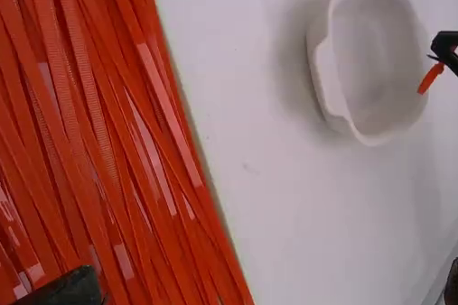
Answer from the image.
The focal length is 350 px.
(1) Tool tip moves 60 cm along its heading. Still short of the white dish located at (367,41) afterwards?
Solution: No.
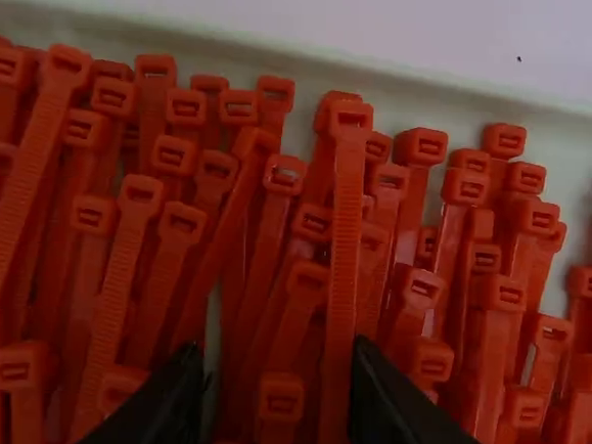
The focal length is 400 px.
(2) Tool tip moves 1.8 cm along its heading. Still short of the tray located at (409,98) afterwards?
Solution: Yes.
